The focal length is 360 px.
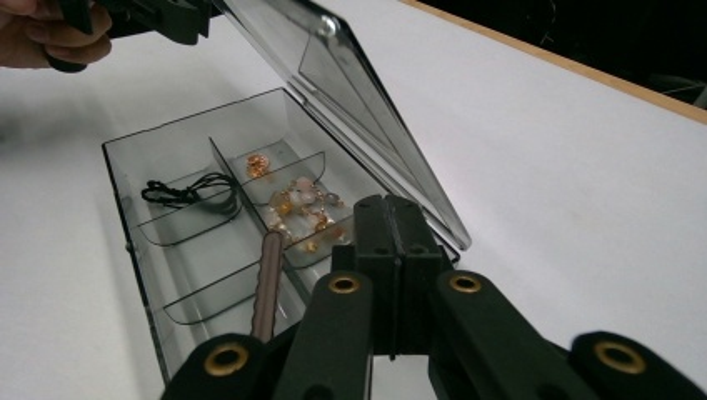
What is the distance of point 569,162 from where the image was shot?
0.889 ft

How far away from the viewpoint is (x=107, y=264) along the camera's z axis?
0.691ft

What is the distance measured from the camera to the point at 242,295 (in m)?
0.188

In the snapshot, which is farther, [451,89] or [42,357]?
[451,89]

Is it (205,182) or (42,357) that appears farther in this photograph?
(205,182)

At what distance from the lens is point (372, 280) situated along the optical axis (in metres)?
0.076

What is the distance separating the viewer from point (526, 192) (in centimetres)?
24.9

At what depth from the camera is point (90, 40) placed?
234mm

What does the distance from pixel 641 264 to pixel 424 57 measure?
285 mm

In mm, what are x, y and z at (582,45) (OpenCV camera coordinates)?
(1006, -675, 1575)

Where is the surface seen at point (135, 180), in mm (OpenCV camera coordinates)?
(-145, -13, 241)

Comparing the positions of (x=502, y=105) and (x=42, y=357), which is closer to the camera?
(x=42, y=357)

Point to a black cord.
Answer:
[184, 194]

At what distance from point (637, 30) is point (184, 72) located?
1660 mm

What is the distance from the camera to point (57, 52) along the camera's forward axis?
24.0cm

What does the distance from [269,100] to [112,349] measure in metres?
0.177

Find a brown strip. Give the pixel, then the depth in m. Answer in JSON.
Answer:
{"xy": [269, 282], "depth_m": 0.175}

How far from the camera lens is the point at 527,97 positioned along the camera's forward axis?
337mm

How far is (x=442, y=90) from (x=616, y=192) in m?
0.170
